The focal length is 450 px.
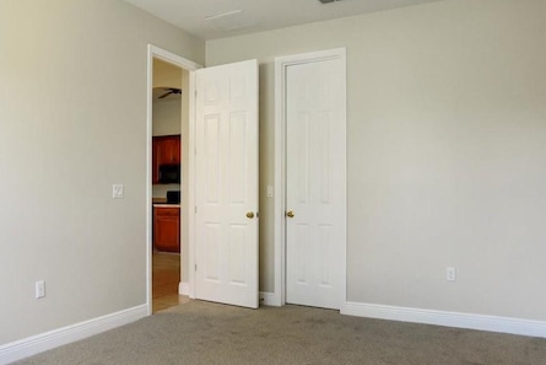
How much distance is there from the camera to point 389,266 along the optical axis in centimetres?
403

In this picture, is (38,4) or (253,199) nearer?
(38,4)

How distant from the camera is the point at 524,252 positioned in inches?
143

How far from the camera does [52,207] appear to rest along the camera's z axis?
10.2ft

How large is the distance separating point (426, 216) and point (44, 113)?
123 inches

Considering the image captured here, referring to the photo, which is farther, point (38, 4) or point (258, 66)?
point (258, 66)

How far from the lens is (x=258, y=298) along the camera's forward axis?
432 cm

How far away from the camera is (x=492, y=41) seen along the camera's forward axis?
12.3 feet

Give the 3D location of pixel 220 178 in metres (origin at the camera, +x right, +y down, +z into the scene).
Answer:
(-0.53, -0.04, 4.46)

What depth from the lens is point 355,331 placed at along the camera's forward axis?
3.62 metres

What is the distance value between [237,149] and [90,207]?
1526mm

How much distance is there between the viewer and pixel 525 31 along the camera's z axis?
3639 millimetres

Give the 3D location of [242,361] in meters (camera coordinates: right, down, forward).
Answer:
(-0.20, 1.17, 2.91)

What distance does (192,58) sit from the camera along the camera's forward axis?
461 cm

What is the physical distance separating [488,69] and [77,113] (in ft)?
10.7

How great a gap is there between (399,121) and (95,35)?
104 inches

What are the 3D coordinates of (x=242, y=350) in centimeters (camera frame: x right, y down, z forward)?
(-22, 117, 311)

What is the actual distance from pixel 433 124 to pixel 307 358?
220 cm

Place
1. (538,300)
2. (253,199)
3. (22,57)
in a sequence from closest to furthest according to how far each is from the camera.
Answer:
(22,57), (538,300), (253,199)

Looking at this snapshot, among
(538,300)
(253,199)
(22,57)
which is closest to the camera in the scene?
(22,57)

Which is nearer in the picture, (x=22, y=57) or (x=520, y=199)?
(x=22, y=57)

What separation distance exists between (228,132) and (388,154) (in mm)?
1523

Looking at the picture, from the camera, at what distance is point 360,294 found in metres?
4.12
